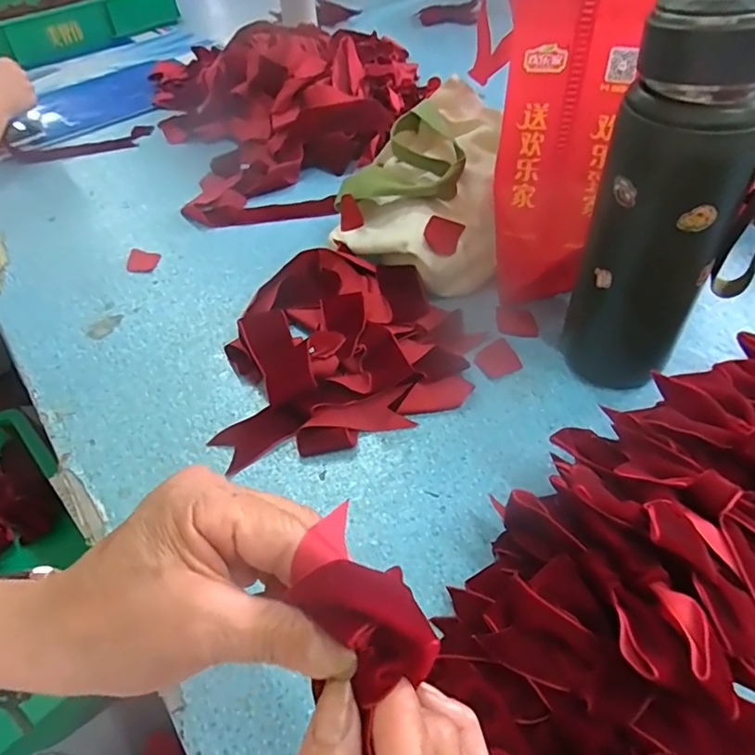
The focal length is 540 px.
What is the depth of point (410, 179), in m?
0.502
